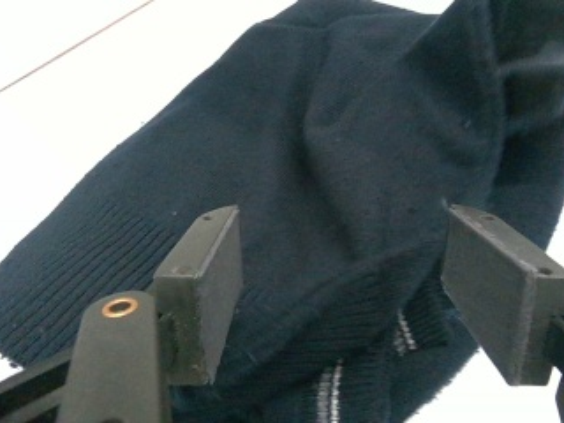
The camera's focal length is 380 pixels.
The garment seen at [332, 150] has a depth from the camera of 183 millimeters.
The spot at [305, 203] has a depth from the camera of 178 millimeters.
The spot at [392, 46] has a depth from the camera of 219 millimeters.
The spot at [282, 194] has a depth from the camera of 180 millimeters.
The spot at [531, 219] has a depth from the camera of 172 millimeters.
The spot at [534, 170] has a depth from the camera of 179 millimeters.
